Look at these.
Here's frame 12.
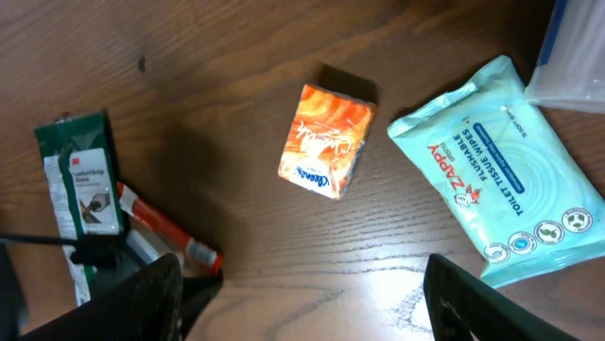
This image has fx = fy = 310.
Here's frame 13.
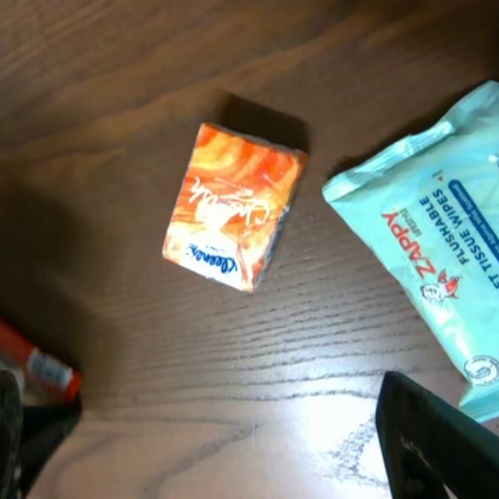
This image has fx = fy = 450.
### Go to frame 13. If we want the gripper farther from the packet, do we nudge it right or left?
left

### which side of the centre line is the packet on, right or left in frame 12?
right

